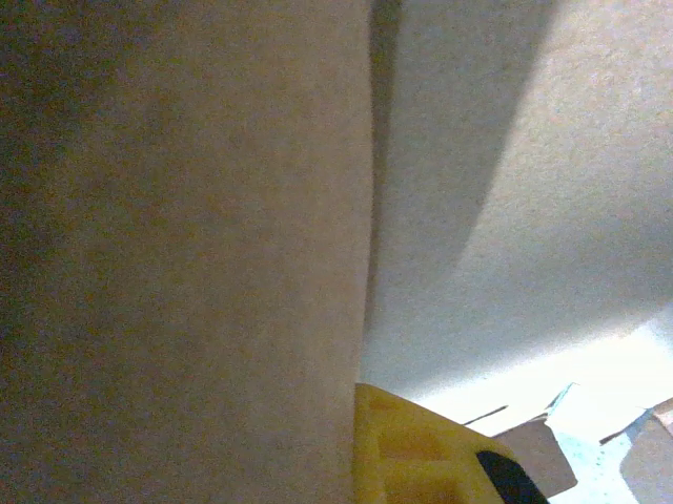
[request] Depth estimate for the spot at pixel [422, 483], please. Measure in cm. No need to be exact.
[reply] approximately 6 cm
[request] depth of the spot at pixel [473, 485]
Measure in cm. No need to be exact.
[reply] approximately 6 cm
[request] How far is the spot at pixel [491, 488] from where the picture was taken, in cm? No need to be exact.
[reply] approximately 5 cm
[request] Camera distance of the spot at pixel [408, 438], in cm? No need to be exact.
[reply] approximately 7 cm
